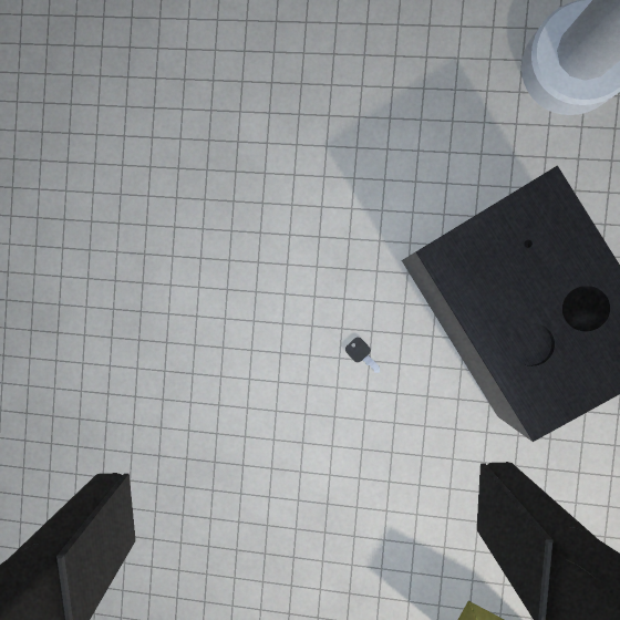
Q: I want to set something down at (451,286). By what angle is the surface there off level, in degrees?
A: 0
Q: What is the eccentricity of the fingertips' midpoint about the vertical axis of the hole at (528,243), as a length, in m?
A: 0.181
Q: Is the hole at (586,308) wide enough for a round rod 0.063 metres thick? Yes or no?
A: no
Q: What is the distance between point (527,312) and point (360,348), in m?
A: 0.142
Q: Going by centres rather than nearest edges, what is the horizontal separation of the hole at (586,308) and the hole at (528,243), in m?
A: 0.066
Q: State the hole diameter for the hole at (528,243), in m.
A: 0.006
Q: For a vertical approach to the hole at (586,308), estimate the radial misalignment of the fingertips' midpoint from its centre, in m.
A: 0.202
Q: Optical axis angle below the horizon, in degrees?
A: 86
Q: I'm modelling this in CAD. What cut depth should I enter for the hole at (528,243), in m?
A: 0.006
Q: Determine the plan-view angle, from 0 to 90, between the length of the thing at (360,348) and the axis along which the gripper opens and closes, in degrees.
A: 48
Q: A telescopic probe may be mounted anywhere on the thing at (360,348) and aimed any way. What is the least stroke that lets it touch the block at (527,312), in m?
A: 0.069
